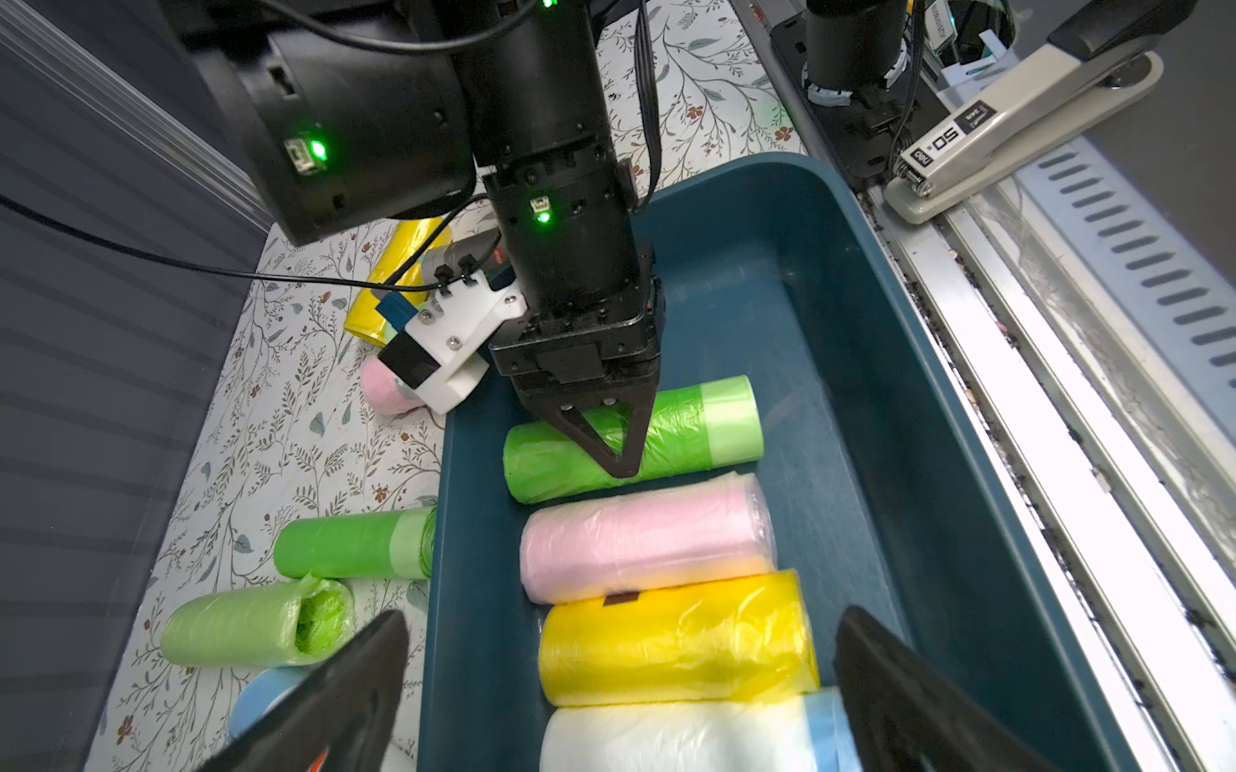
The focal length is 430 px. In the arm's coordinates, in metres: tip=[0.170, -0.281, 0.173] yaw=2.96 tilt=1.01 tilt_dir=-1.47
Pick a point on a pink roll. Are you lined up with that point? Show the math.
Pink roll: pixel (643, 535)
Spot straight below the gripper: (722, 626)
Gap right in the image ≈ -0.033 m
Gap up in the image ≈ 0.036 m
Image right, in the arm's axes = (cos(yaw), sin(yaw)) = (cos(2.96), sin(2.96)) = (-0.984, 0.181)
Image up, in the arm's axes = (-sin(yaw), cos(yaw)) = (-0.181, -0.984)
Move = gap right × image right + gap up × image up = -0.033 × (-0.984, 0.181) + 0.036 × (-0.181, -0.984) = (0.026, -0.041) m
Target = tip + move = (0.170, -0.281) + (0.026, -0.041) = (0.196, -0.322) m
Distance to move = √(0.026² + (-0.041)²) = 0.049 m
Lined up (within 0.02 m)? 0.049 ≥ 0.02, so no
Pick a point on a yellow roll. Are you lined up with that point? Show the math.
Yellow roll: pixel (675, 642)
Spot straight below the gripper: (722, 626)
Gap right in the image ≈ -0.021 m
Gap up in the image ≈ -0.006 m
Image right, in the arm's axes = (cos(yaw), sin(yaw)) = (cos(2.96), sin(2.96)) = (-0.984, 0.181)
Image up, in the arm's axes = (-sin(yaw), cos(yaw)) = (-0.181, -0.984)
Move = gap right × image right + gap up × image up = -0.021 × (-0.984, 0.181) + (-0.006) × (-0.181, -0.984) = (0.022, 0.002) m
Target = tip + move = (0.170, -0.281) + (0.022, 0.002) = (0.192, -0.279) m
Distance to move = √(0.022² + 0.002²) = 0.022 m
Lined up (within 0.02 m)? 0.022 ≥ 0.02, so no
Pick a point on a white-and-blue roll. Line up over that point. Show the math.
White-and-blue roll: pixel (675, 735)
Spot straight below the gripper: (722, 626)
Gap right in the image ≈ -0.025 m
Gap up in the image ≈ -0.038 m
Image right, in the arm's axes = (cos(yaw), sin(yaw)) = (cos(2.96), sin(2.96)) = (-0.984, 0.181)
Image up, in the arm's axes = (-sin(yaw), cos(yaw)) = (-0.181, -0.984)
Move = gap right × image right + gap up × image up = -0.025 × (-0.984, 0.181) + (-0.038) × (-0.181, -0.984) = (0.031, 0.033) m
Target = tip + move = (0.170, -0.281) + (0.031, 0.033) = (0.201, -0.248) m
Distance to move = √(0.031² + 0.033²) = 0.045 m
Lined up before moving (within 0.02 m)? 0.045 ≥ 0.02, so no
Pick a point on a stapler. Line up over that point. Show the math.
Stapler: pixel (1017, 113)
Spot straight below the gripper: (722, 626)
Gap right in the image ≈ 0.181 m
Gap up in the image ≈ 0.226 m
Image right, in the arm's axes = (cos(yaw), sin(yaw)) = (cos(2.96), sin(2.96)) = (-0.984, 0.181)
Image up, in the arm's axes = (-sin(yaw), cos(yaw)) = (-0.181, -0.984)
Move = gap right × image right + gap up × image up = 0.181 × (-0.984, 0.181) + 0.226 × (-0.181, -0.984) = (-0.219, -0.190) m
Target = tip + move = (0.170, -0.281) + (-0.219, -0.190) = (-0.049, -0.471) m
Distance to move = √((-0.219)² + (-0.190)²) = 0.290 m
Lined up before moving (within 0.02 m)? 0.290 ≥ 0.02, so no
